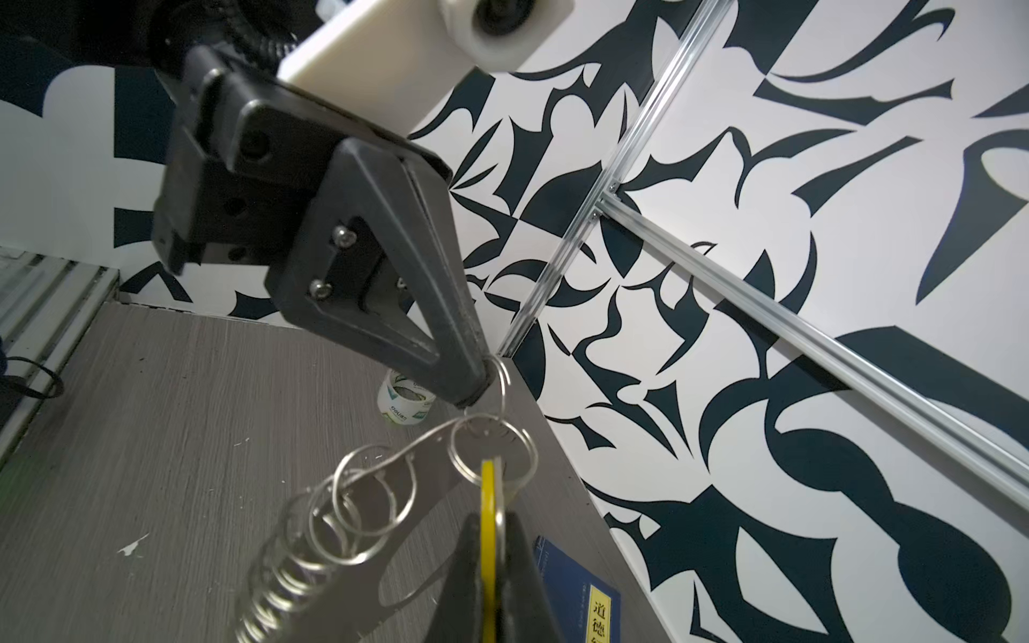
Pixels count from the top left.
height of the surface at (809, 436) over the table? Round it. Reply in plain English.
It's 31 cm up.
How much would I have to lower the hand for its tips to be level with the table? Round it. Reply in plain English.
I'd estimate 34 cm.
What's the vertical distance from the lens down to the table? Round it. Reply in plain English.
The camera is at 42 cm.
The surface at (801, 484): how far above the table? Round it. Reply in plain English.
Its height is 26 cm.
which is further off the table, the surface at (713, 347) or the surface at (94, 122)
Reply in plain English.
The surface at (713, 347) is higher.
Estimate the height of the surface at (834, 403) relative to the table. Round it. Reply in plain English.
Its height is 36 cm.
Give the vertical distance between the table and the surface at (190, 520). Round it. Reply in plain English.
It's 0 cm up.
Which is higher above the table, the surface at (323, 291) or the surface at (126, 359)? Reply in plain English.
The surface at (323, 291) is higher.
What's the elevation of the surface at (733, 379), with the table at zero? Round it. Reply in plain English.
It's 30 cm up.
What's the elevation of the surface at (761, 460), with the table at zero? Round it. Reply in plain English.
It's 25 cm up.
